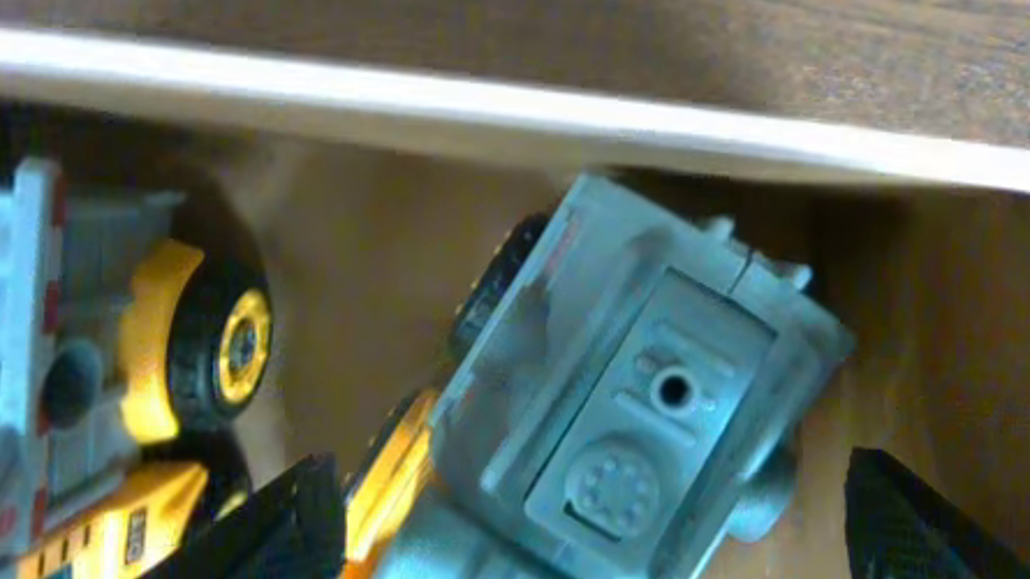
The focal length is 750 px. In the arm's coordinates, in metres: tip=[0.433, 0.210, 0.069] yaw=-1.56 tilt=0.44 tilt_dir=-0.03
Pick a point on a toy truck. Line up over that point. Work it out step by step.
Toy truck: at (59, 341)
Spot straight below the gripper: (572, 488)
Error right in the picture ≈ -0.076 m
Error up in the picture ≈ 0.017 m
Picture right, in the arm's axes = (cos(yaw), sin(yaw)) = (cos(-1.56), sin(-1.56)) = (0.011, -1.000)
Picture up, in the arm's axes = (-sin(yaw), cos(yaw)) = (1.000, 0.011)
Move = error right × picture right + error up × picture up = -0.076 × (0.011, -1.000) + 0.017 × (1.000, 0.011) = (0.016, 0.076) m
New position = tip + move = (0.433, 0.210) + (0.016, 0.076) = (0.449, 0.286) m
Length of the move = √(0.016² + 0.076²) = 0.078 m
Lined up before the move (within 0.02 m)? 0.078 ≥ 0.02, so no
